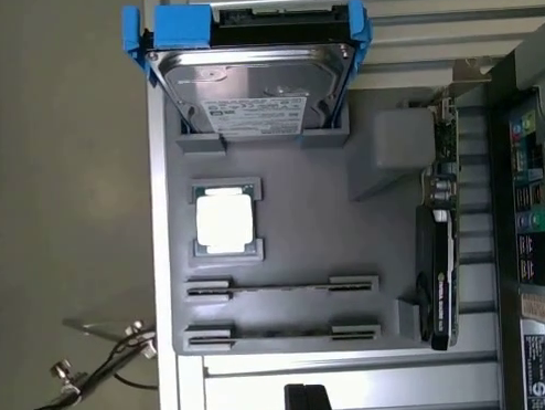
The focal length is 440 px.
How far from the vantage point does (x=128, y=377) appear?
1170 millimetres

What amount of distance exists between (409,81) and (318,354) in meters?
0.234

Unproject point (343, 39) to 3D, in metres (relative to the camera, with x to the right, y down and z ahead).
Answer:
(0.033, -0.075, 0.203)

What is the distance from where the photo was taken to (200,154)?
34.9 cm

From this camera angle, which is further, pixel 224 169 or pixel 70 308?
pixel 70 308

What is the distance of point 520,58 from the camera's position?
29.8 cm

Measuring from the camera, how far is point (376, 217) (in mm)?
341

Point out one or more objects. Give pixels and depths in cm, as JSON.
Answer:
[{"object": "grey tray", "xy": [282, 214], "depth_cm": 34.2}, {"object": "CPU chip", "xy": [224, 223], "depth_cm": 32.9}, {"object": "expansion card", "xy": [438, 271], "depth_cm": 26.5}, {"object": "hard drive", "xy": [248, 84], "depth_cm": 23.3}]

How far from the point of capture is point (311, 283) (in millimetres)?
336

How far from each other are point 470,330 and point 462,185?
0.117m

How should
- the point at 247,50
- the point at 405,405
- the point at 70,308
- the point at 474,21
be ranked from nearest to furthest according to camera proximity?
the point at 247,50 → the point at 405,405 → the point at 474,21 → the point at 70,308

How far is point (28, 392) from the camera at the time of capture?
117.3cm

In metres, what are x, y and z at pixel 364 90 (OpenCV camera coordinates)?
(0.074, -0.092, 0.355)

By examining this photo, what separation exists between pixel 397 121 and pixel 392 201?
14.3 centimetres

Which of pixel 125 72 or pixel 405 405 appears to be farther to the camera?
pixel 125 72

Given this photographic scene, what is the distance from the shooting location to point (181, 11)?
20.1 cm

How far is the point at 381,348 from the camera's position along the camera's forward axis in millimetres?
328

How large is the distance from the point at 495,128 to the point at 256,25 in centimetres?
22.7
